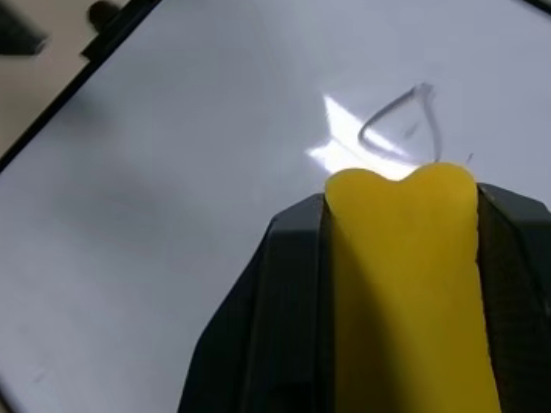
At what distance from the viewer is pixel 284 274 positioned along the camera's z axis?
0.074 metres

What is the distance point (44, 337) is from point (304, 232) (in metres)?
0.139

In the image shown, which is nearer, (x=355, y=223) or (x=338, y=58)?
(x=355, y=223)

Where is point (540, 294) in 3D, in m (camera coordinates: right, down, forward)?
(0.030, 0.010, 0.067)

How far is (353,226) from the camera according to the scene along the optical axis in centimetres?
9.7

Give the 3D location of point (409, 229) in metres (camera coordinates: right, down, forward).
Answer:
(0.021, 0.004, 0.095)

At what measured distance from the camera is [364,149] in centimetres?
18.9

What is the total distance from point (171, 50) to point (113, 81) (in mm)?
23

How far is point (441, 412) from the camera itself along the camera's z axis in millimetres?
85

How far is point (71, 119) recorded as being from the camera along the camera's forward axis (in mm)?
221

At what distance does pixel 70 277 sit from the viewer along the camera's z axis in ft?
0.663

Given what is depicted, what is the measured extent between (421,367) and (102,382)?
12.4 centimetres

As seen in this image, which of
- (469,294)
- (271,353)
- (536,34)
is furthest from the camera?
(536,34)

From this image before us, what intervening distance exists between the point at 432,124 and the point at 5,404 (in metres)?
0.151

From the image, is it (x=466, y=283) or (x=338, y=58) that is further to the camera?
(x=338, y=58)

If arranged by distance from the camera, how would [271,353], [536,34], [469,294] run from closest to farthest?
[271,353], [469,294], [536,34]

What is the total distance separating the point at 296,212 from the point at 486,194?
3.0 centimetres

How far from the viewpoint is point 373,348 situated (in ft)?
0.298

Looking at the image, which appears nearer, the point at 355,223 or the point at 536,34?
the point at 355,223

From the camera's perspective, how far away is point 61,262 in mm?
205

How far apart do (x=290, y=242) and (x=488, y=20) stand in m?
0.140

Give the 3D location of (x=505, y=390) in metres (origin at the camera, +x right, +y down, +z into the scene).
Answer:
(0.031, 0.025, 0.080)

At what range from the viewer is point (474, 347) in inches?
3.47
